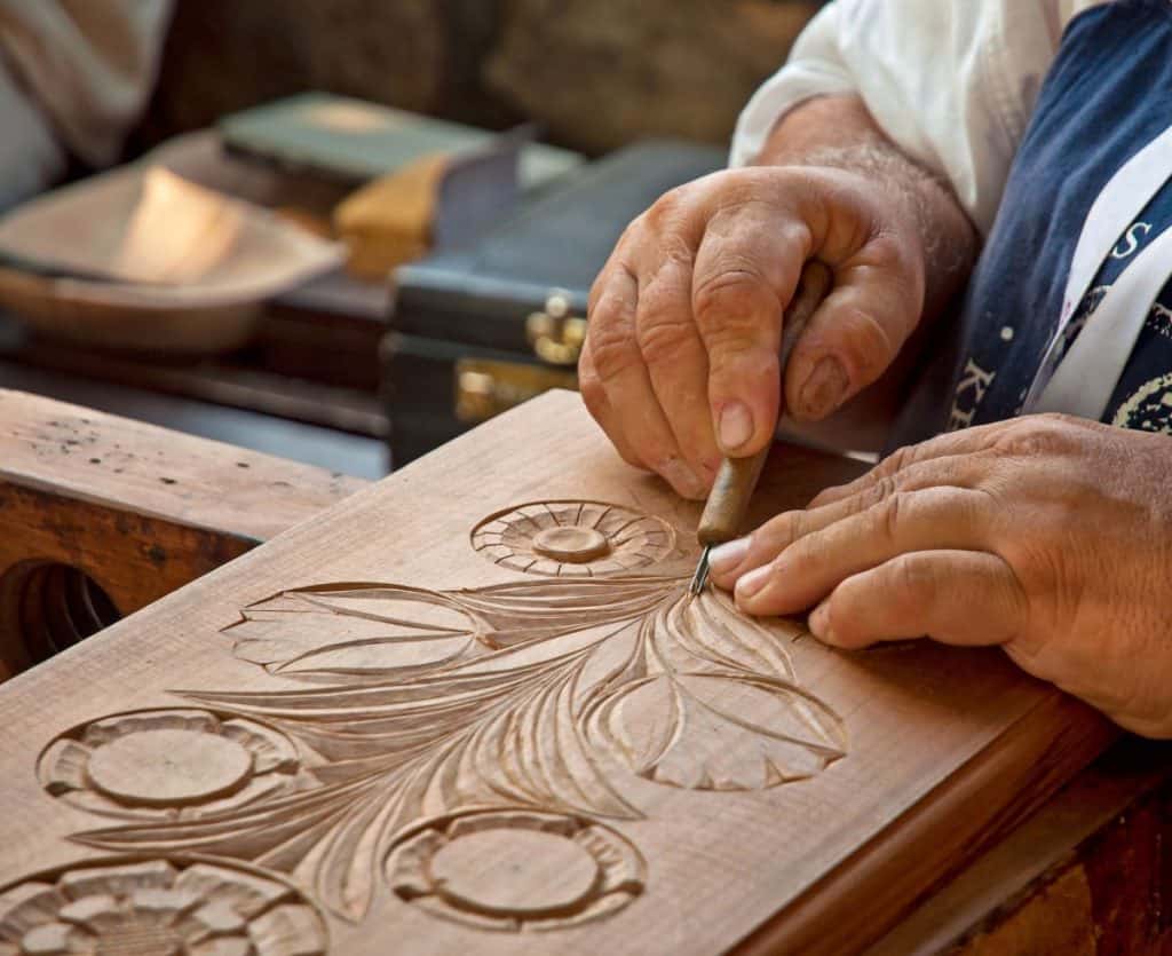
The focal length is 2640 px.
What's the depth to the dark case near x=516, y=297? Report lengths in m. About 1.442 metres
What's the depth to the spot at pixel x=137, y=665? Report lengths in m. About 0.715 metres
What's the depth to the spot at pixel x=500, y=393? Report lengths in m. About 1.467 metres
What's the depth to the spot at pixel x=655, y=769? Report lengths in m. About 0.687 metres
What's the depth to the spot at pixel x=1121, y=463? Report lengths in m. About 0.734 metres
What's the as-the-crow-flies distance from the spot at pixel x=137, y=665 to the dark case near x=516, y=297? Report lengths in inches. About 29.4 inches
